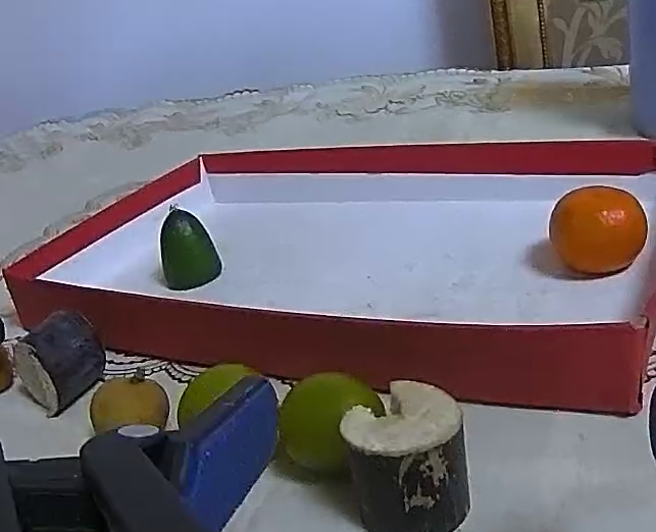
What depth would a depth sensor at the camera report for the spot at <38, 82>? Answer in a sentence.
Along the camera's viewing axis, the spot at <38, 82> is 48.3 inches out.
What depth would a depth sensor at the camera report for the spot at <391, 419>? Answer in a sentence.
Along the camera's viewing axis, the spot at <391, 419> is 8.3 inches out.
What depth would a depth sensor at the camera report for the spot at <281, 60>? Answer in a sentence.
Along the camera's viewing axis, the spot at <281, 60> is 44.8 inches out.
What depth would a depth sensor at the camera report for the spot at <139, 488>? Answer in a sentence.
Along the camera's viewing axis, the spot at <139, 488> is 3.3 inches out.
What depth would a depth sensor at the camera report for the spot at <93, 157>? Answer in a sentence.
Along the camera's viewing axis, the spot at <93, 157> is 28.7 inches out.
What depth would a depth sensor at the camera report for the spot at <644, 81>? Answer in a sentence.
Along the camera's viewing axis, the spot at <644, 81> is 19.0 inches out.
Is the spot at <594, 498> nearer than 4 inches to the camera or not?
No
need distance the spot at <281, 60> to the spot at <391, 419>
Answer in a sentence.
The real-world distance between the spot at <281, 60> and the spot at <391, 419> is approximately 39.2 inches.
